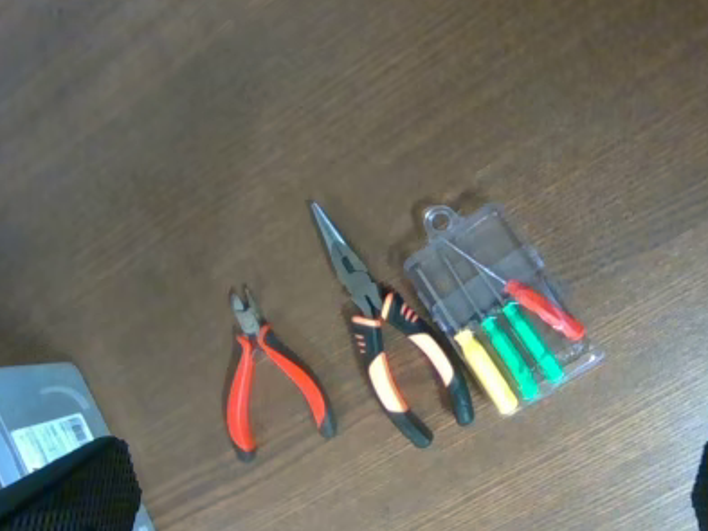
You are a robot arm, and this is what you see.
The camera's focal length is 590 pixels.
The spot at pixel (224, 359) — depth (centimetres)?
Approx. 40.4 centimetres
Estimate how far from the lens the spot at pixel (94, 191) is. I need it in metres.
Approx. 0.435 metres
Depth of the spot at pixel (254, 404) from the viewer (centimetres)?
Approx. 39.7 centimetres
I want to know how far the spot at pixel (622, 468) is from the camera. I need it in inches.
Approx. 13.1 inches
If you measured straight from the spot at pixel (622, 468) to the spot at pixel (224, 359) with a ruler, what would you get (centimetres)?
Approx. 26.1 centimetres
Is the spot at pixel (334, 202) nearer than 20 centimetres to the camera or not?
No
